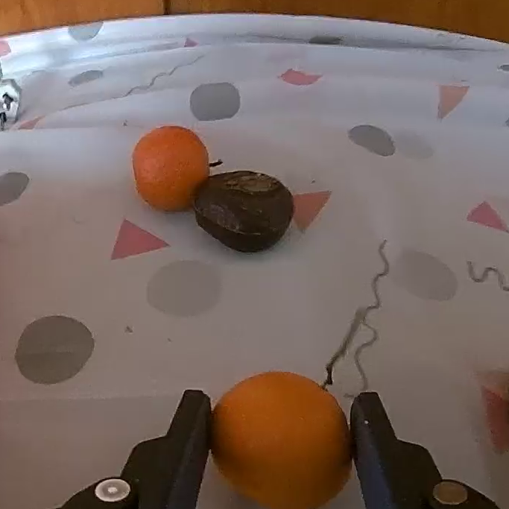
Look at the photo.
[INFO] the dark wrinkled fruit at pixel (x=247, y=209) grasp width: 41 mm.
[INFO] which farther the dark wrinkled fruit at pixel (x=247, y=209) or the large orange at pixel (x=280, y=434): The dark wrinkled fruit.
